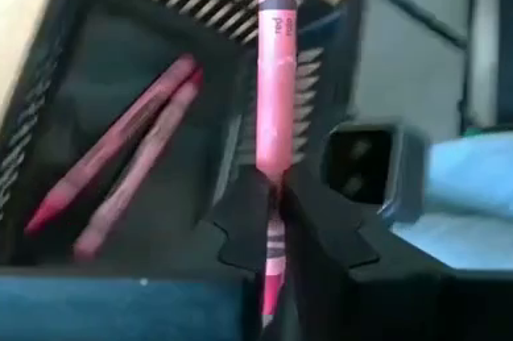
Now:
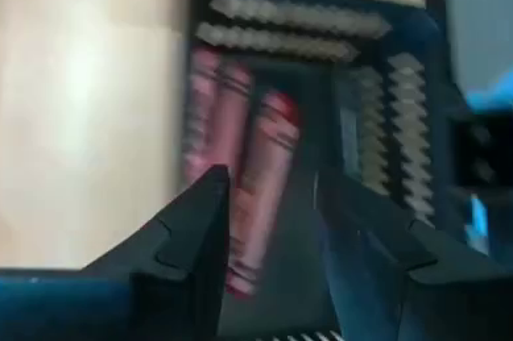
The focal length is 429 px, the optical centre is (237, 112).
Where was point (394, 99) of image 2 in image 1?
hidden
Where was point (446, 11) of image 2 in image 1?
[356, 36]
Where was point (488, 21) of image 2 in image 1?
[392, 99]
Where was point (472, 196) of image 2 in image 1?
hidden
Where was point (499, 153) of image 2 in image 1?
[371, 169]
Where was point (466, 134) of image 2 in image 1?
[346, 147]
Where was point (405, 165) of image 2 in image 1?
hidden
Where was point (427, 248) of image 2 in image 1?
on the gripper
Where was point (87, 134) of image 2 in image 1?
out of view
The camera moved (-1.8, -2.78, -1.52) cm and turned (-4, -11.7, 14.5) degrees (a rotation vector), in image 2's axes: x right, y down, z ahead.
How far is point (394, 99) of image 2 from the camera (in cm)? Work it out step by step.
Match in image 1: hidden, so can't triangulate
Depth ≈ 19.9 cm
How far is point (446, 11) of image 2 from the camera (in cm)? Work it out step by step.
Match in image 1: (356, 36)
Lens distortion: small
Corrected for the turn = (356, 36) rotated by (4, 11.7, -14.5) degrees = (430, -44)
Disparity in y = -44 - 11 = -55 px
Pixels from centre = -44 - 112 = -156 px
Depth = (focal length × move down - pixels from centre × move ahead) / disparity = (429 × (-2.78) - (-156) × (-1.52)) / (-55) = (-1192.62 - 237.12) / (-55) = -1429.74 / (-55) = 26.0 cm
